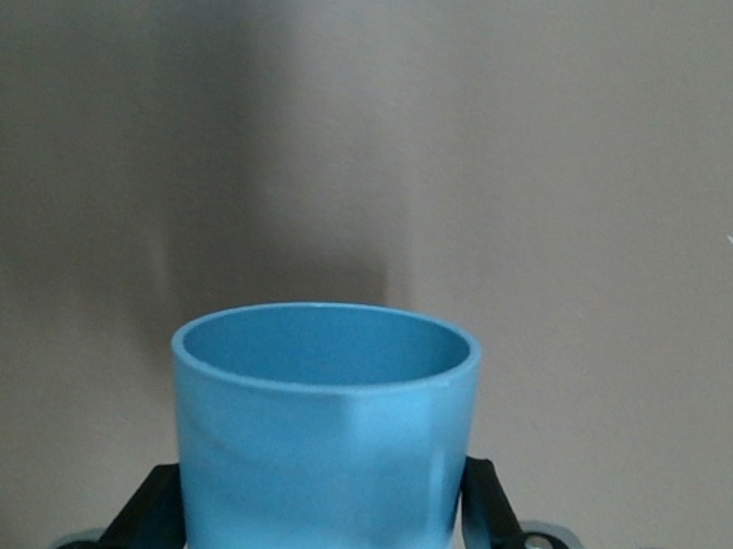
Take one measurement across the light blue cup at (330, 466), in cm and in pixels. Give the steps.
Real span: about 6.7 cm
Opposite edges: (181, 466), (462, 466)
Span in the image = 462 - 181 = 281 px
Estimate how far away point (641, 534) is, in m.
0.224
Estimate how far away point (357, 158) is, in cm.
21.3
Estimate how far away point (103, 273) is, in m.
0.203
